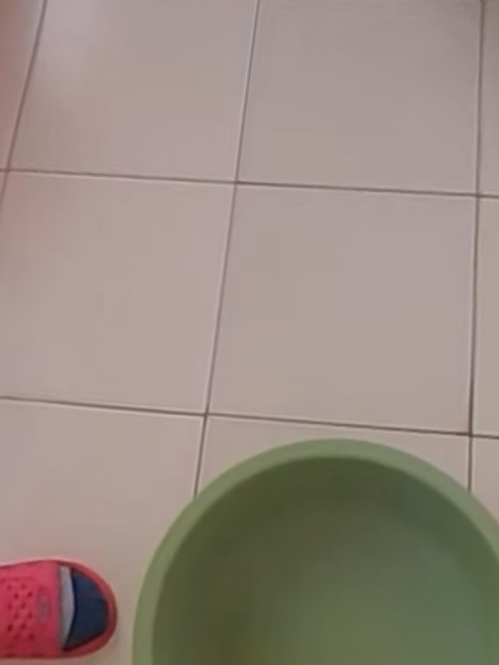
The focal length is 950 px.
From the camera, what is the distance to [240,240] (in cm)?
113.2

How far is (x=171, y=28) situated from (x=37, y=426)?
55.1 centimetres

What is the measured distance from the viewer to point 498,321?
1.070m

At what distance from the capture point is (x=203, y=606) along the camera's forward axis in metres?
1.035

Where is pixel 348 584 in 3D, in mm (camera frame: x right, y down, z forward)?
(102, 256, 979)

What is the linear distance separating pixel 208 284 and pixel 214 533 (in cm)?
28.7

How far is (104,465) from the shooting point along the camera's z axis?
42.61 inches

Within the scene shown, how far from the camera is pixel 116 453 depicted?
1.077 m

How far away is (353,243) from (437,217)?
0.104 m

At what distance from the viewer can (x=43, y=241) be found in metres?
1.149

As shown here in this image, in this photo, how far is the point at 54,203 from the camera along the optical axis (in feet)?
3.789

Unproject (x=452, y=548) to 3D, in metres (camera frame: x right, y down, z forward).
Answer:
(0.199, 0.210, 0.933)

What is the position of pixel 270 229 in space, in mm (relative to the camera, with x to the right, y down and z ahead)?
(26, -124, 1133)

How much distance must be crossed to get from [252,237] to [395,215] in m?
0.172

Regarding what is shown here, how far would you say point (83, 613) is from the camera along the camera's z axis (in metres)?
0.989

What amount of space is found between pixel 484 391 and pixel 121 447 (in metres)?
0.408

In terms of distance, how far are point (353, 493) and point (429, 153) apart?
437mm

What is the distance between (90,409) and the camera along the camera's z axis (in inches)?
42.09
